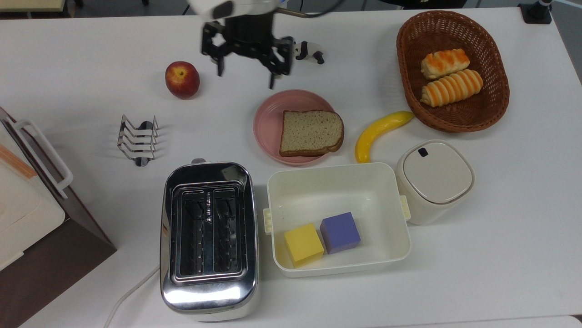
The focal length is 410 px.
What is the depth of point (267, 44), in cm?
62.4
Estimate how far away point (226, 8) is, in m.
0.523
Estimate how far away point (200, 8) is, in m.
0.510
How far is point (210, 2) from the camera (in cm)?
51.0
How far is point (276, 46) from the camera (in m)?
0.630
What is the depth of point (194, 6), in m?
0.518
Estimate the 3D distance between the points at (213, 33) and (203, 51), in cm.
4.0
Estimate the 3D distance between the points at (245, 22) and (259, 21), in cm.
2.0
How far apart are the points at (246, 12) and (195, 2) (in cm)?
6.8
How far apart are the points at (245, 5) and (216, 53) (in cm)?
14.8
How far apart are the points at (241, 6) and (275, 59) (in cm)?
15.2
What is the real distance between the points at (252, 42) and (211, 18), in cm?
8.5
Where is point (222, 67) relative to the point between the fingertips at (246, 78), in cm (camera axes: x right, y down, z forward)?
-4.1, -1.7, -1.0
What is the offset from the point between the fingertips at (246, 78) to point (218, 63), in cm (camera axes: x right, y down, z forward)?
-4.5, -1.9, -3.1
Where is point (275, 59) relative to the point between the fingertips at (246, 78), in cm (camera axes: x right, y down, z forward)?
5.3, -2.1, -4.1
